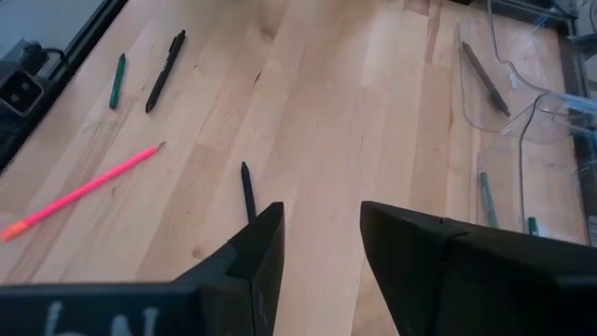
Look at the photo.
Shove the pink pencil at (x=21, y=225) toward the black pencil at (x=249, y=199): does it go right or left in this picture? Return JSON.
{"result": "right"}
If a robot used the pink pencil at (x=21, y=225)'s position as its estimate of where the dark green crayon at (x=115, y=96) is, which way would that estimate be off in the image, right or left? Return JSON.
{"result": "left"}
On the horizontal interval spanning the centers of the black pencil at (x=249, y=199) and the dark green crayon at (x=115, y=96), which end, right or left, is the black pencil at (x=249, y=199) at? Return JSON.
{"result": "right"}
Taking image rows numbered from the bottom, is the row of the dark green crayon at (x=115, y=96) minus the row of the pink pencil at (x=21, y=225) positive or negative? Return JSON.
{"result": "positive"}
